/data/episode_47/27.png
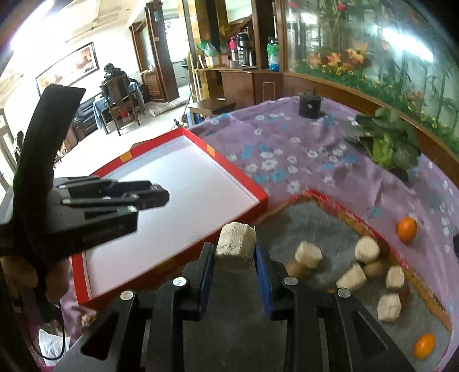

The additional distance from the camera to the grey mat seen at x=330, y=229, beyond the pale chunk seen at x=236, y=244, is 2.7 in.
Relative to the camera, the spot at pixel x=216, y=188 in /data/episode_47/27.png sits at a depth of 9.7 in.
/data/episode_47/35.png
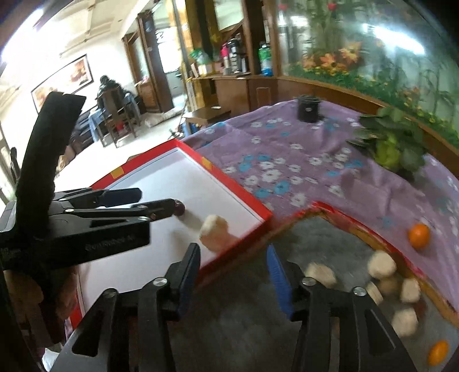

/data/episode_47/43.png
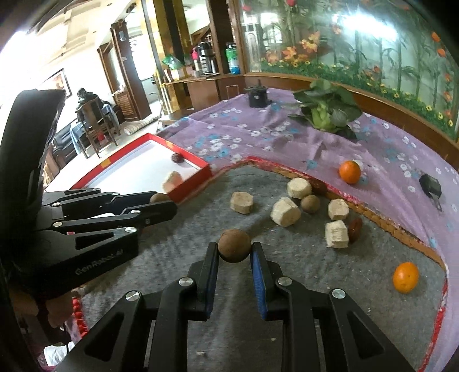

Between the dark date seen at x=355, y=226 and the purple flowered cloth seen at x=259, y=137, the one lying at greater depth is the purple flowered cloth.
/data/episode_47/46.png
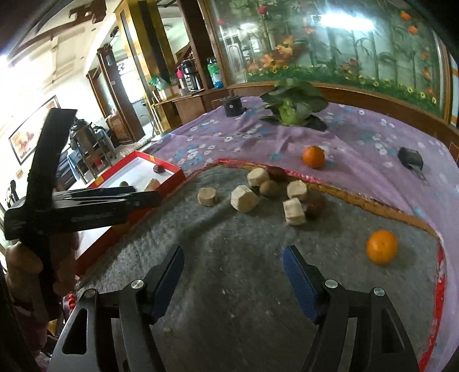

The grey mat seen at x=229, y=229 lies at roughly 7.9 in from the camera.
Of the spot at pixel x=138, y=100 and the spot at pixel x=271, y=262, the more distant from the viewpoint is the spot at pixel x=138, y=100.
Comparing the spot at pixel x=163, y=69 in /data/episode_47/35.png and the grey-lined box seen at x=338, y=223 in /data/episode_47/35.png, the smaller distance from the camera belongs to the grey-lined box seen at x=338, y=223 in /data/episode_47/35.png.
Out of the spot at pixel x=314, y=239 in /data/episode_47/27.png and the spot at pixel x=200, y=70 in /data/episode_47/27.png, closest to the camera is the spot at pixel x=314, y=239 in /data/episode_47/27.png.
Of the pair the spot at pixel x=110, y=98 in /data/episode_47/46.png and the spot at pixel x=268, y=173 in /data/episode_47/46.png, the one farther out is the spot at pixel x=110, y=98 in /data/episode_47/46.png.
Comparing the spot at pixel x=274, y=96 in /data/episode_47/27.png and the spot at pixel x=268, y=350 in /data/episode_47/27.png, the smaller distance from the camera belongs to the spot at pixel x=268, y=350 in /data/episode_47/27.png.
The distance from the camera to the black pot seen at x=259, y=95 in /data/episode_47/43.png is 17.4 in.
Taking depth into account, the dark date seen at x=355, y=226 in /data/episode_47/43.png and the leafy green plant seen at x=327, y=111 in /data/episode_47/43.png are 10.0 in apart.
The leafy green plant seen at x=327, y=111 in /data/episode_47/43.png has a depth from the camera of 11.3 in.
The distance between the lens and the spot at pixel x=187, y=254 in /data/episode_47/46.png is 7.4 in.
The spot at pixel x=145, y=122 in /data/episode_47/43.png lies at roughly 109.9 in from the camera.
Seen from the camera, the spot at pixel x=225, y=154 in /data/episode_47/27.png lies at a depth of 12.1 in.
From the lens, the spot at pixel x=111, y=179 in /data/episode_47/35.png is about 11.0 in away.
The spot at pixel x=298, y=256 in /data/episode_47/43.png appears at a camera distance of 6.5 in.
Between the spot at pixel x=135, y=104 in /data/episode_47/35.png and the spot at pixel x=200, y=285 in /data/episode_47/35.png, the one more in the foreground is the spot at pixel x=200, y=285 in /data/episode_47/35.png.
